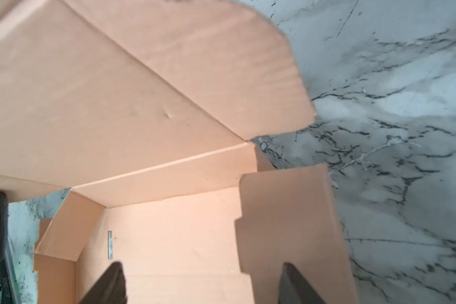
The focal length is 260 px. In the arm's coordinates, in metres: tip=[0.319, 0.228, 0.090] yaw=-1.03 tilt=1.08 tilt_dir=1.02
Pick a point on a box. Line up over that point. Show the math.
Box: at (14, 86)
Going straight down, the gripper lands at: (297, 275)
Gap right in the image ≈ -0.012 m
Gap up in the image ≈ 0.047 m
Image right, in the arm's axes = (cos(yaw), sin(yaw)) = (cos(-1.03), sin(-1.03)) = (0.515, -0.857)
Image up, in the arm's axes = (-sin(yaw), cos(yaw)) = (0.857, 0.515)
Move = gap right × image right + gap up × image up = -0.012 × (0.515, -0.857) + 0.047 × (0.857, 0.515) = (0.034, 0.034) m
New position = tip + move = (0.319, 0.228) + (0.034, 0.034) = (0.353, 0.262) m
Distance to move = √(0.034² + 0.034²) = 0.048 m
Lined up already (within 0.02 m)? 0.048 ≥ 0.02, so no
